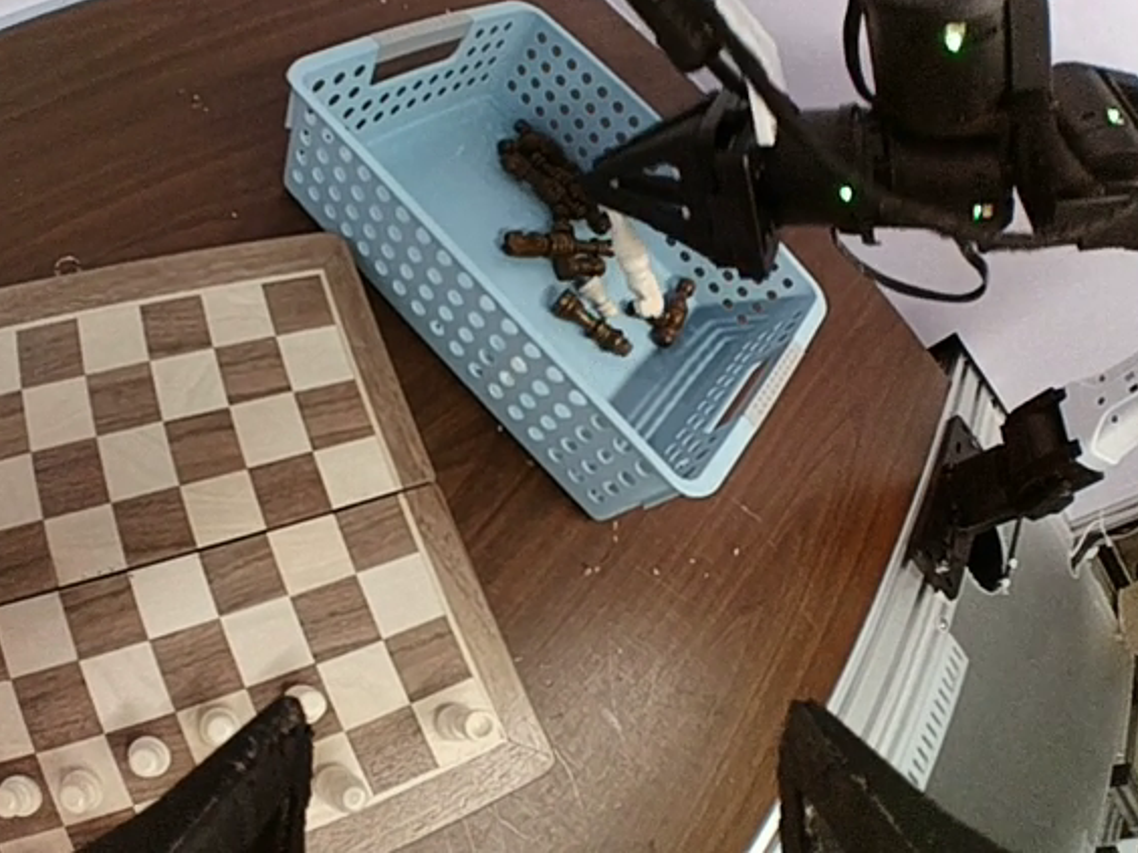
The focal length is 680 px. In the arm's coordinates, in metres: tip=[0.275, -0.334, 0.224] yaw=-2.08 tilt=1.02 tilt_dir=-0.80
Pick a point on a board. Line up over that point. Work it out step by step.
Board: at (162, 509)
Going straight down, the gripper lands at: (345, 737)
Error right in the image ~ -0.087 m
Error up in the image ~ 0.080 m
Image right, in the arm's axes = (cos(yaw), sin(yaw)) = (cos(-2.08), sin(-2.08)) = (-0.487, -0.873)
Image up, in the arm's axes = (-sin(yaw), cos(yaw)) = (0.873, -0.487)
Move = error right * image right + error up * image up = -0.087 * (-0.487, -0.873) + 0.080 * (0.873, -0.487) = (0.112, 0.037) m
New position = tip + move = (0.275, -0.334) + (0.112, 0.037) = (0.387, -0.297) m
Length of the move = sqrt(0.112**2 + 0.037**2) = 0.118 m
Lined up already (within 0.02 m)? 0.118 >= 0.02, so no
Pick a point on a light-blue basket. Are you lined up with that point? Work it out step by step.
Light-blue basket: at (680, 394)
Going straight down, the gripper lands at: (345, 737)
Error right in the image ~ 0.189 m
Error up in the image ~ 0.215 m
Image right, in the arm's axes = (cos(yaw), sin(yaw)) = (cos(-2.08), sin(-2.08)) = (-0.487, -0.873)
Image up, in the arm's axes = (-sin(yaw), cos(yaw)) = (0.873, -0.487)
Move = error right * image right + error up * image up = 0.189 * (-0.487, -0.873) + 0.215 * (0.873, -0.487) = (0.096, -0.270) m
New position = tip + move = (0.275, -0.334) + (0.096, -0.270) = (0.371, -0.604) m
Length of the move = sqrt(0.096**2 + (-0.270)**2) = 0.287 m
Lined up (within 0.02 m)? 0.287 >= 0.02, so no
